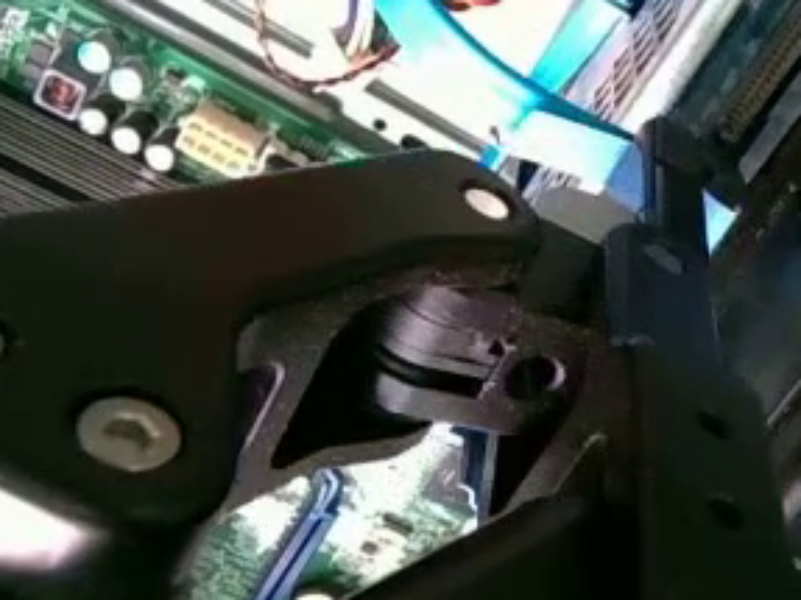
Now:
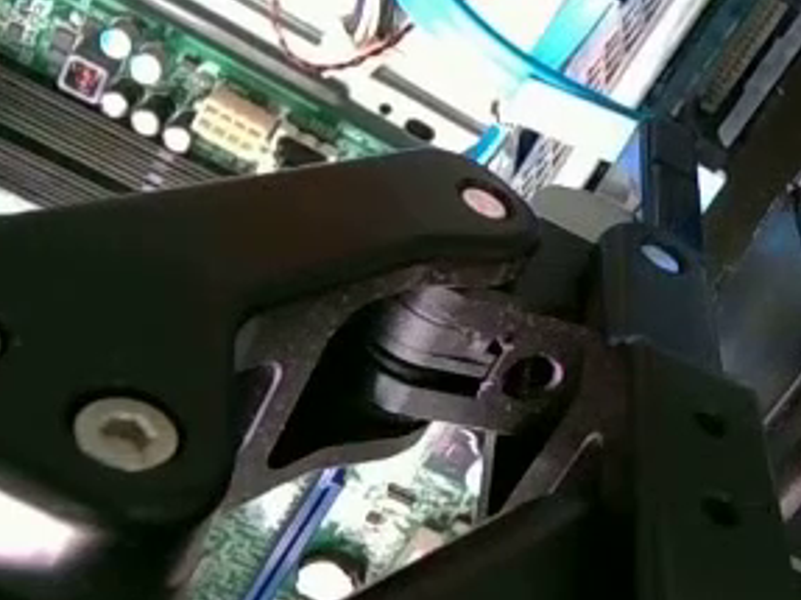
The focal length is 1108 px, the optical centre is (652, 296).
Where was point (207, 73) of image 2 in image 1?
[192, 88]
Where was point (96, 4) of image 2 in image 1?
[73, 15]
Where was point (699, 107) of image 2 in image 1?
[718, 137]
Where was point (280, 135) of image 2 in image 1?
[269, 153]
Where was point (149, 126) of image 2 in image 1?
[130, 144]
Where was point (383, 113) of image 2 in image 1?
[378, 128]
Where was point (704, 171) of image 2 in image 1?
[720, 203]
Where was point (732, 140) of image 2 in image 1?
[754, 174]
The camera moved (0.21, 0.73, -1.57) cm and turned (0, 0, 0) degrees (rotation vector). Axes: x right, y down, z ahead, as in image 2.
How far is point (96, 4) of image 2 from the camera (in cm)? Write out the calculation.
Same point in image 1: (73, 15)
Lens distortion: small
Corrected for the turn = (73, 15) rotated by (0, 0, 0) degrees = (73, 15)
Parallax in x = 73 - 96 = -23 px
Pixels from centre = 73 - 652 = -579 px
Depth = (focal length · move right - pixels from centre · move ahead) / parallax = (1108 · 0.21 - (-579) · (-1.57)) / (-23) = (232.68 - 909.03) / (-23) = -676.35 / (-23) = 29.4 cm
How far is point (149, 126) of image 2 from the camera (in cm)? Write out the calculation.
Same point in image 1: (130, 144)
Lens distortion: small
Corrected for the turn = (130, 144) rotated by (0, 0, 0) degrees = (130, 144)
Parallax in x = 130 - 149 = -19 px
Pixels from centre = 130 - 652 = -522 px
Depth = (focal length · move right - pixels from centre · move ahead) / parallax = (1108 · 0.21 - (-522) · (-1.57)) / (-19) = (232.68 - 819.54) / (-19) = -586.86 / (-19) = 30.9 cm
